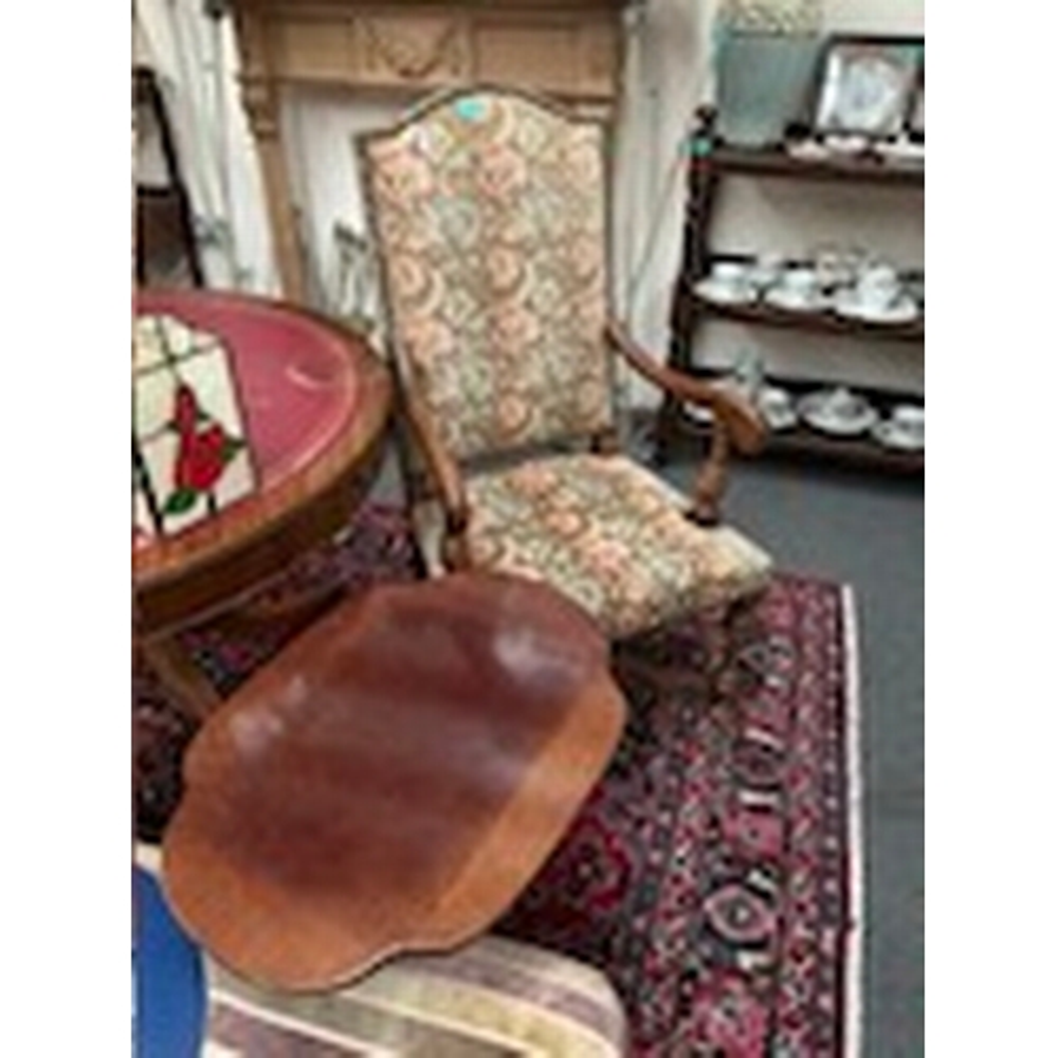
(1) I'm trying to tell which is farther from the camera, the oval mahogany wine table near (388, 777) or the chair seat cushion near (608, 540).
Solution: the chair seat cushion
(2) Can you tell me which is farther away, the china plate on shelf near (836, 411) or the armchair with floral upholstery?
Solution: the china plate on shelf
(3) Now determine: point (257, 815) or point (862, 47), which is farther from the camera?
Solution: point (862, 47)
